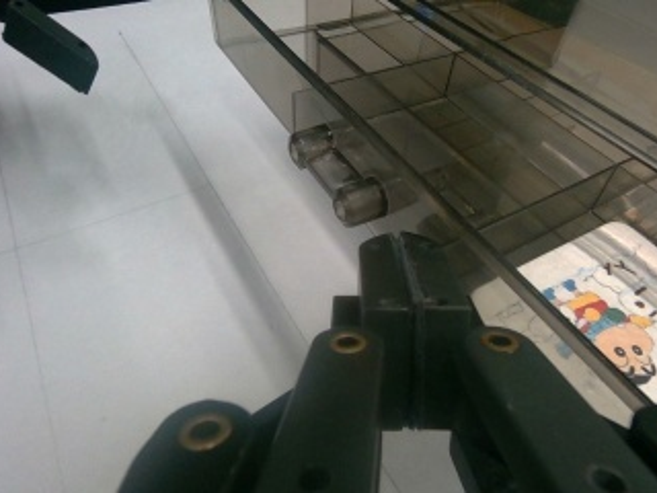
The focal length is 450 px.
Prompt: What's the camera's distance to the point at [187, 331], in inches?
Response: around 7.3 inches

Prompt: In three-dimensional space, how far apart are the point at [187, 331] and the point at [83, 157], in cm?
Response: around 13.2 centimeters

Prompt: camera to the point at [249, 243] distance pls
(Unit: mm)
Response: around 215 millimeters

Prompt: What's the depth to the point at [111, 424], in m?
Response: around 0.161 meters

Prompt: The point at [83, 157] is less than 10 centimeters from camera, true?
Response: nope

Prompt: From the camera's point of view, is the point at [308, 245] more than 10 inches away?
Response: nope

